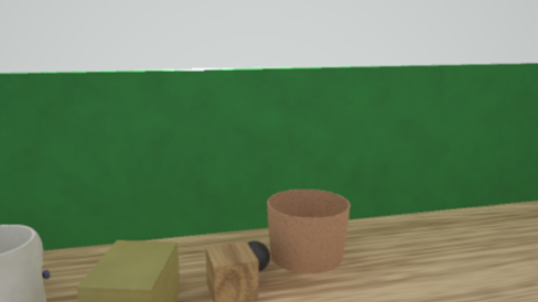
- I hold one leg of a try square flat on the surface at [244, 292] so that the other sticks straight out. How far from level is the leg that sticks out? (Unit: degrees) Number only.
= 0
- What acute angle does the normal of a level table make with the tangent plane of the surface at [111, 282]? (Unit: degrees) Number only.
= 88
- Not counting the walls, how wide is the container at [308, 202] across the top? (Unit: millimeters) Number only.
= 113
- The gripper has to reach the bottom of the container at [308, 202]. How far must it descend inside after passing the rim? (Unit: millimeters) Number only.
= 80
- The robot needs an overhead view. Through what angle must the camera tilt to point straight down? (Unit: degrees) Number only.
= 76
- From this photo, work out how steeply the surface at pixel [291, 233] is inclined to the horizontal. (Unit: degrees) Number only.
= 87
